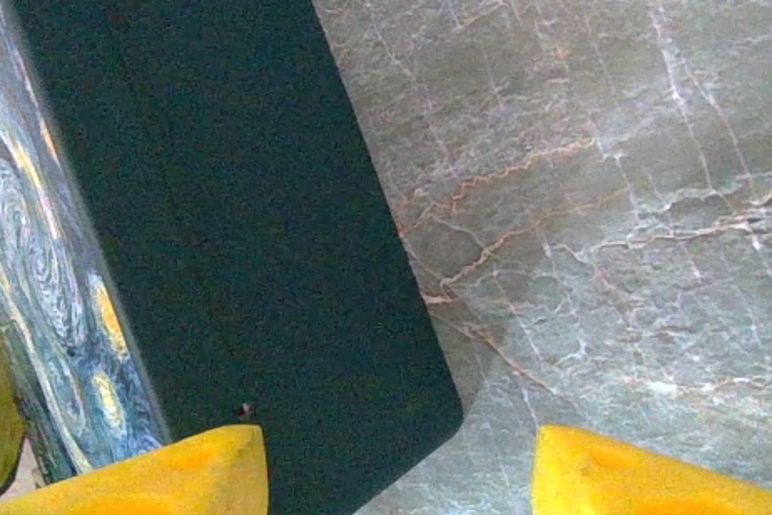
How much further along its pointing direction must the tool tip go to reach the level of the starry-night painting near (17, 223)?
That'd be 6.8 centimeters.

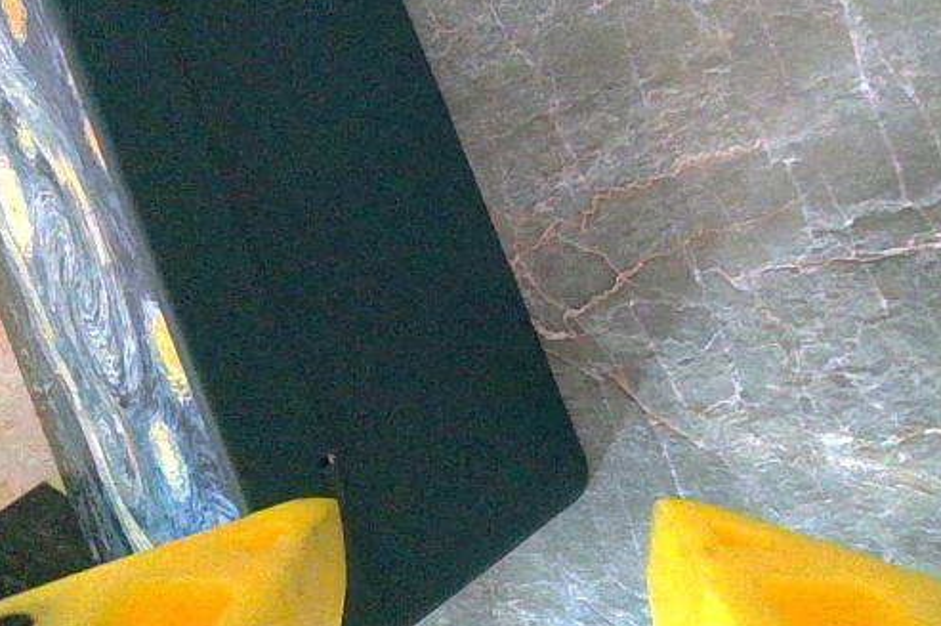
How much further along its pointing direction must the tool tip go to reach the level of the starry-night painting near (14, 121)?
That'd be 7.9 centimeters.

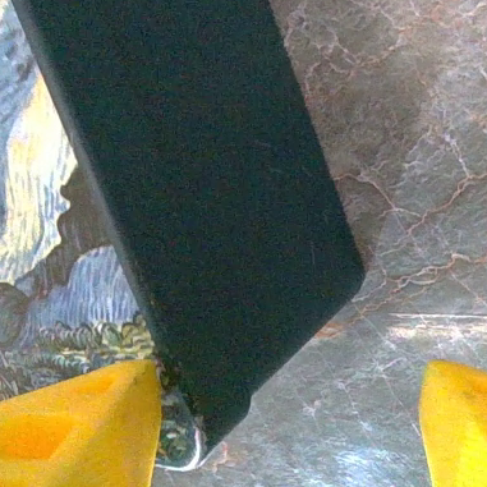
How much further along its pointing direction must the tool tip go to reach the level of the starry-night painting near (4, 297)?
That'd be 2.8 centimeters.

